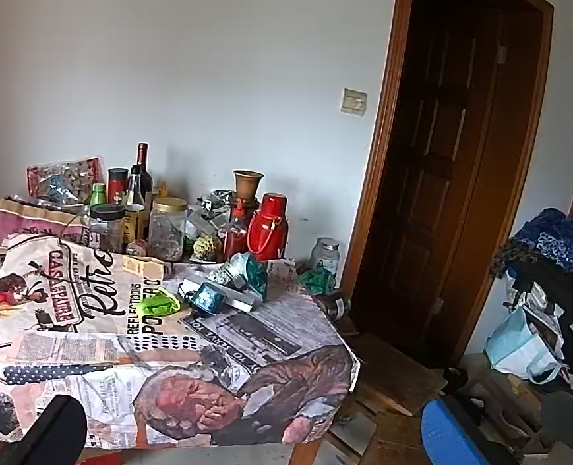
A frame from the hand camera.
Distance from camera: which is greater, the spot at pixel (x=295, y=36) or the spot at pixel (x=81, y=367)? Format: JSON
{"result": "spot at pixel (x=295, y=36)"}

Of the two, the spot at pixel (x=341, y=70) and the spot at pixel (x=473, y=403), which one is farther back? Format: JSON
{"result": "spot at pixel (x=473, y=403)"}

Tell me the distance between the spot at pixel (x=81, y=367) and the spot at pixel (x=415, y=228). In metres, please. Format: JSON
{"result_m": 2.0}

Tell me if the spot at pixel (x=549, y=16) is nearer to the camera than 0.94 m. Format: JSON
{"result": false}

